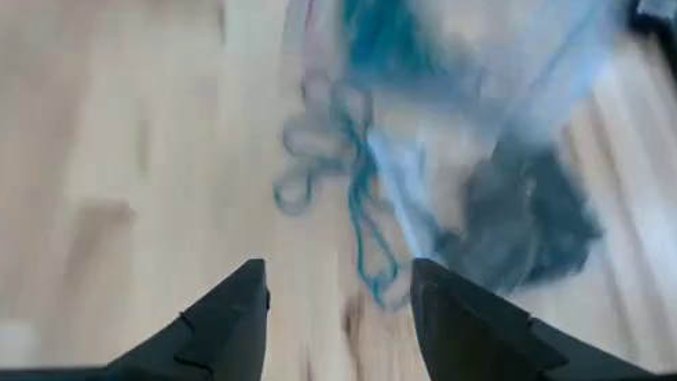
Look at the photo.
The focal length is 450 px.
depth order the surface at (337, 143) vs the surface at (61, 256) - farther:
the surface at (337, 143)
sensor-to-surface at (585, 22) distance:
562 mm
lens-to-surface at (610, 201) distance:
442 mm
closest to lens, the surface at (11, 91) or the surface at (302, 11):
the surface at (11, 91)
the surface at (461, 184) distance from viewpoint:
373 mm
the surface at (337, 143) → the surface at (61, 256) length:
205 mm
